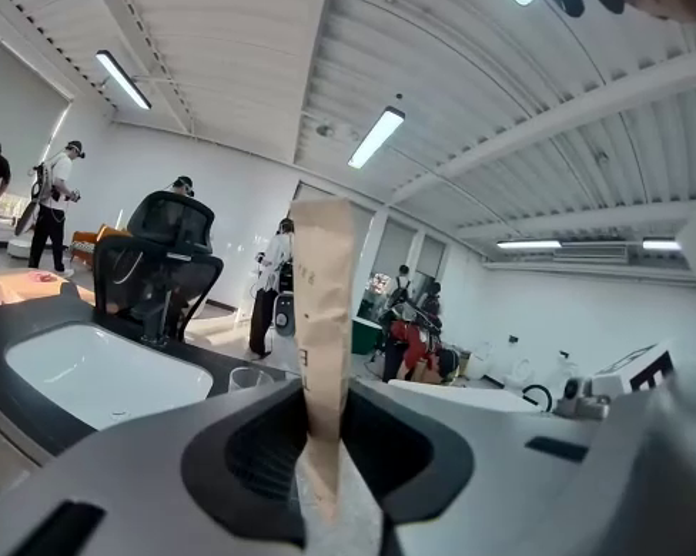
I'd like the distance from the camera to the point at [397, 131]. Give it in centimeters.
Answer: 221.9 cm from the camera.
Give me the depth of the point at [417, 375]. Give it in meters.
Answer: I'd say 2.379 m.
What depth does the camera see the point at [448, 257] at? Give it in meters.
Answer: The camera is 4.557 m from the point at [448, 257].
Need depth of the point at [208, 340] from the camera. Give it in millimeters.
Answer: About 2082 mm from the camera.
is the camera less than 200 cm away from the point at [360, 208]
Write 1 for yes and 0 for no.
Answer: 0
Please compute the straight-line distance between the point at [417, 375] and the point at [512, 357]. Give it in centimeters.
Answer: 301.3 cm or so.
